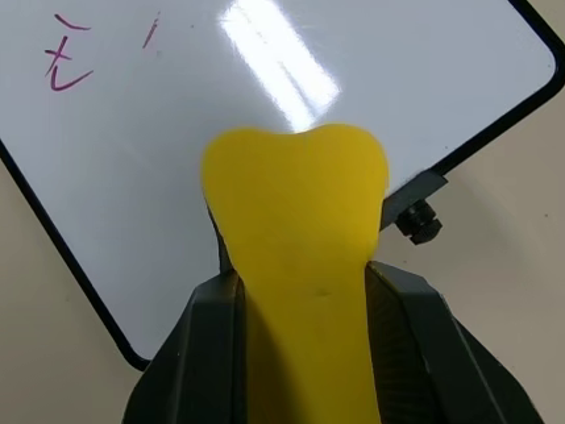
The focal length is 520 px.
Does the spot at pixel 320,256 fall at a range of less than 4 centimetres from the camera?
nope
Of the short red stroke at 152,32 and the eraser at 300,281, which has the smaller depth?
eraser
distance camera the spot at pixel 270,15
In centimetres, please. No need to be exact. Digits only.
21
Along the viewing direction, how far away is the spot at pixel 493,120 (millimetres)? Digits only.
200
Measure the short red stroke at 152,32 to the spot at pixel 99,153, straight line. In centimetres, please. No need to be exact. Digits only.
5
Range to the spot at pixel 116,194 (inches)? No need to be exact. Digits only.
8
